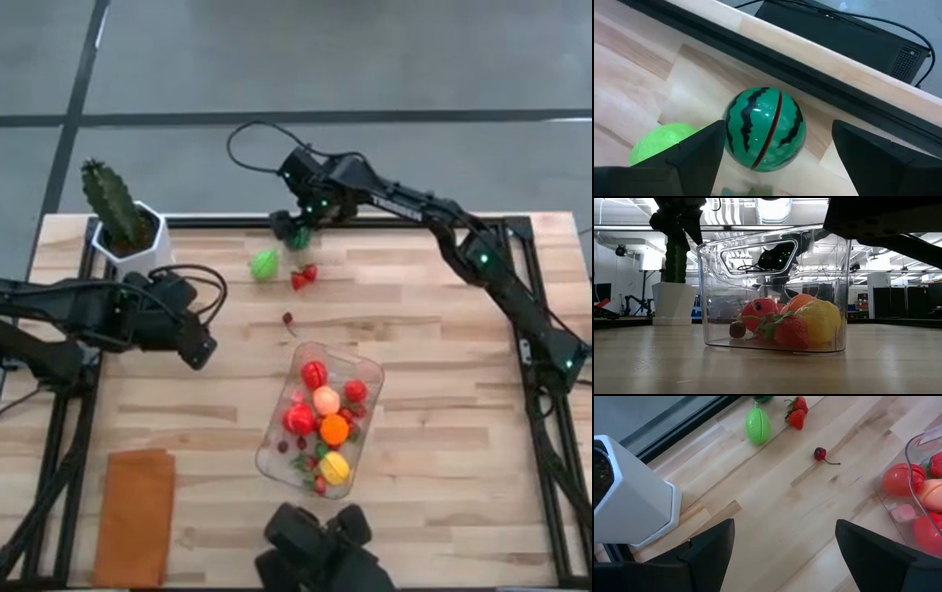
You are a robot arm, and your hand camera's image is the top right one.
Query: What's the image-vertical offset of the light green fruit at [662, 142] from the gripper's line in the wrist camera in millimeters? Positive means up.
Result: -28
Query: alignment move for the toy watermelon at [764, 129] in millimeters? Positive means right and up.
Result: [-13, -1]
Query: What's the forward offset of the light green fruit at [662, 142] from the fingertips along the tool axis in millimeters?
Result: 24
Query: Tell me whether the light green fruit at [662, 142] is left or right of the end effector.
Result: left
